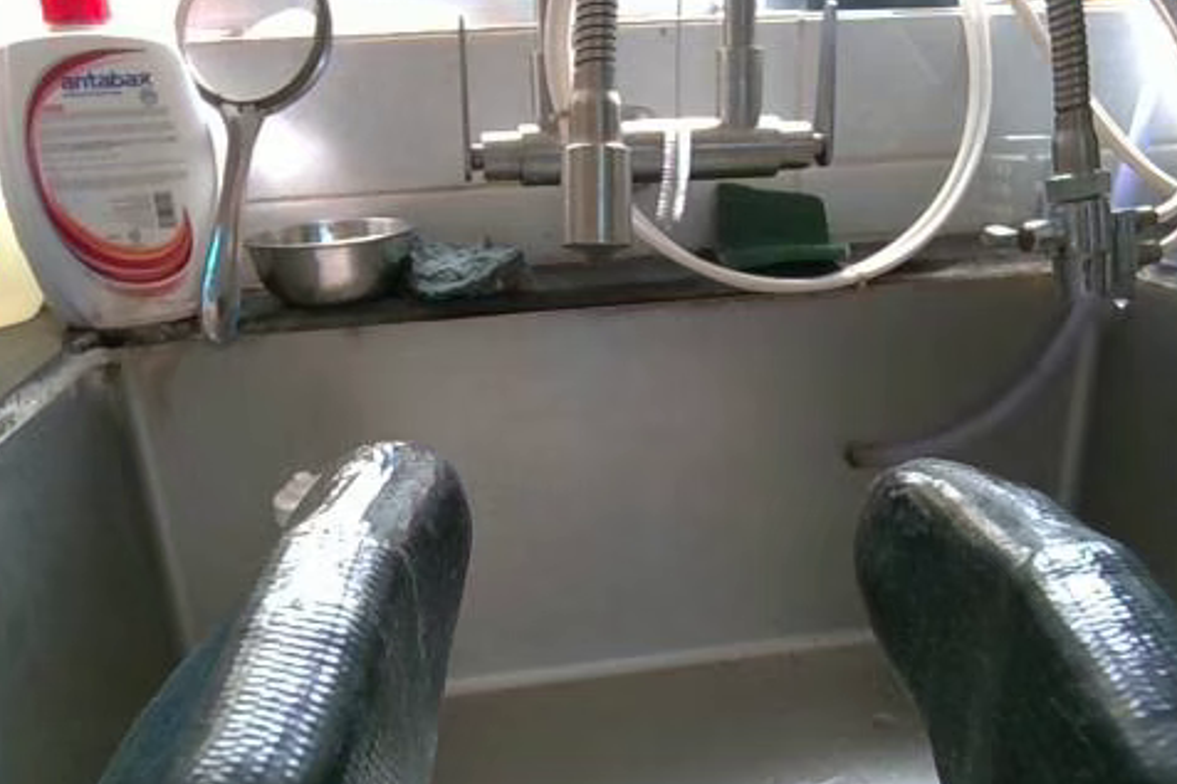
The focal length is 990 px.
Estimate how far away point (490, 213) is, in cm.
53.0
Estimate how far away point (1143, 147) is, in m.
0.558
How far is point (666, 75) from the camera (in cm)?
52.2
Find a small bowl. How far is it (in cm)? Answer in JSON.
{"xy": [344, 260], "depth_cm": 48.6}
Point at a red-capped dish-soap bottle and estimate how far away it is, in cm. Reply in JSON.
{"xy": [97, 117], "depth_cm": 45.0}
